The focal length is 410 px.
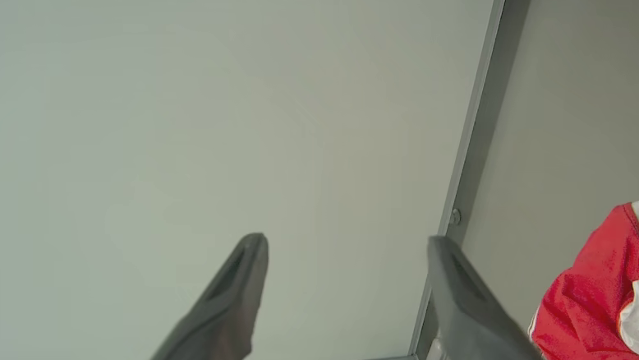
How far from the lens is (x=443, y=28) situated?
0.680m

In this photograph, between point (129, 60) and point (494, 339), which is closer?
point (494, 339)

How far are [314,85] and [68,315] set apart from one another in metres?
0.665

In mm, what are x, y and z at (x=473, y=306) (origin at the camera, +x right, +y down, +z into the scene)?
(33, 27, 83)

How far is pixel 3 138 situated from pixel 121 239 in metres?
0.245

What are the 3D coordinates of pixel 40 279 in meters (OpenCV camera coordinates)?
(-0.527, 0.187, 0.755)

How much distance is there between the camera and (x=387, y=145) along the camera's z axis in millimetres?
754

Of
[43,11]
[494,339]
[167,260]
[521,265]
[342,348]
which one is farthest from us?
[342,348]

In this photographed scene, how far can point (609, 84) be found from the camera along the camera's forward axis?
0.533 m

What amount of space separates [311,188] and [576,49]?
0.480m

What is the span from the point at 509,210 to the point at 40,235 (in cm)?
85.4

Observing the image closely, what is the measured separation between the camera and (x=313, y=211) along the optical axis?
0.791 metres

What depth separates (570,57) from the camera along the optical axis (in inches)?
23.68

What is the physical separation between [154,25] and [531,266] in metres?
0.723

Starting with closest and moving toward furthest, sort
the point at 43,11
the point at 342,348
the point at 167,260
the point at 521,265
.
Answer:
the point at 43,11
the point at 521,265
the point at 167,260
the point at 342,348

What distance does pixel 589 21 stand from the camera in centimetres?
56.8

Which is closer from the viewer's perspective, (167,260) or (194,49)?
(194,49)

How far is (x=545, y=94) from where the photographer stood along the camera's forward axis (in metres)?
0.651

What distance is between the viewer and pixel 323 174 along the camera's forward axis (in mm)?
761

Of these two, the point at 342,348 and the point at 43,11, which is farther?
the point at 342,348

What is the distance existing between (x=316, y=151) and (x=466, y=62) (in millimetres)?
305

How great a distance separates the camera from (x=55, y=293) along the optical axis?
2.532 ft

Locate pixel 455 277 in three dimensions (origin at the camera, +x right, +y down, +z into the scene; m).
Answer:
(0.032, 0.023, 0.092)
